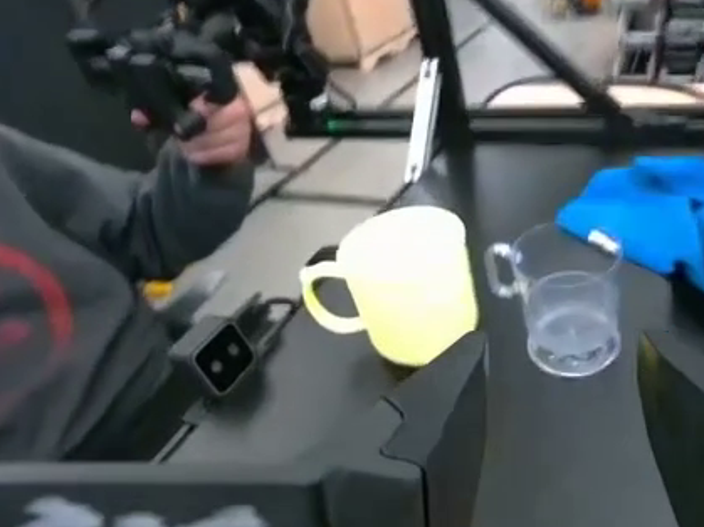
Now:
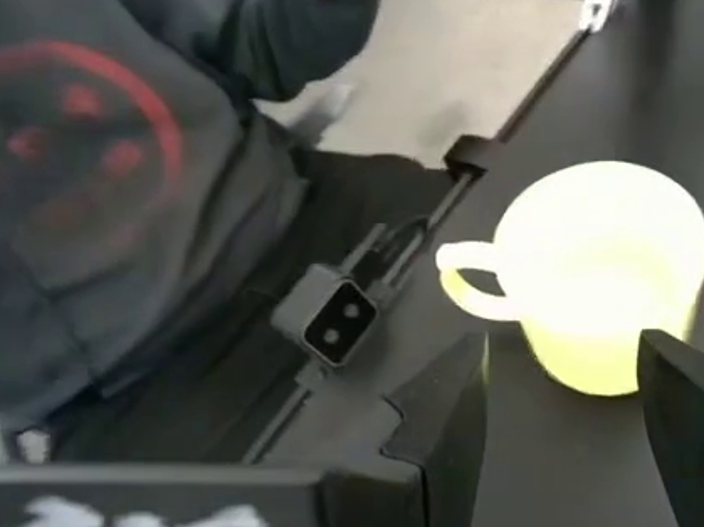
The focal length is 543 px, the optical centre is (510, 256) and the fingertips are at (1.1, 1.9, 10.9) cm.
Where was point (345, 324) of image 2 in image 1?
[228, 359]
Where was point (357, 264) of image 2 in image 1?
[238, 315]
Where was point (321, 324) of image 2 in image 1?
[209, 355]
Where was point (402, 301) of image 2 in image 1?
[272, 353]
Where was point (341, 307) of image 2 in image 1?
[226, 345]
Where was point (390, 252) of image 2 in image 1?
[264, 317]
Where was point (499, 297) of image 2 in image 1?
[348, 321]
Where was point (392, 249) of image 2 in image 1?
[265, 315]
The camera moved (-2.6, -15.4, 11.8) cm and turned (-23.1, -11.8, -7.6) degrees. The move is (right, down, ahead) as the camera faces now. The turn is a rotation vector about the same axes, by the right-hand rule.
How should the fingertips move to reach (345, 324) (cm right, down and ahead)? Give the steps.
Same point in image 1: (228, 359)
Lens distortion: small
Corrected for the turn = (228, 359) rotated by (23.1, 11.8, 7.6) degrees = (359, 108)
Disparity in y = 108 - 324 = -216 px
Pixels from centre = 108 - 256 = -148 px
Depth = (focal length · move down - pixels from centre · move ahead) / disparity = (543 · (-15.4) - (-148) · 11.8) / (-216) = (-8362.2 - (-1746.4)) / (-216) = -6615.8 / (-216) = 30.6 cm
Right of the camera = (x - centre x) · depth / focal length = (345 - 510) · 30.6 / 543 = -9.3 cm
Down from the camera = (y - centre y) · depth / focal length = (324 - 256) · 30.6 / 543 = 3.8 cm
Offset = (right, down, depth) - fingertips = (-9.3, 3.8, 30.6) - (1.1, 1.9, 10.9) = (-10.4, 1.9, 19.7) cm
Is that point where the fingertips would close? no
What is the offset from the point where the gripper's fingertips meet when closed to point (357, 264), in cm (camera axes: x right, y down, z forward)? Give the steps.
Same point in image 1: (238, 315)
Lens distortion: small
Corrected for the turn = (238, 315) rotated by (23.1, 11.8, 7.6) degrees = (367, 66)
Disparity in y = 66 - 264 = -198 px
Pixels from centre = 66 - 256 = -190 px
Depth = (focal length · move down - pixels from centre · move ahead) / disparity = (543 · (-15.4) - (-190) · 11.8) / (-198) = (-8362.2 - (-2242)) / (-198) = -6120.2 / (-198) = 30.9 cm
Right of the camera = (x - centre x) · depth / focal length = (357 - 510) · 30.9 / 543 = -8.7 cm
Down from the camera = (y - centre y) · depth / focal length = (264 - 256) · 30.9 / 543 = 0.5 cm
Offset = (right, down, depth) - fingertips = (-8.7, 0.5, 30.9) - (1.1, 1.9, 10.9) = (-9.8, -1.4, 20.0) cm
Is that point where the fingertips would close? no
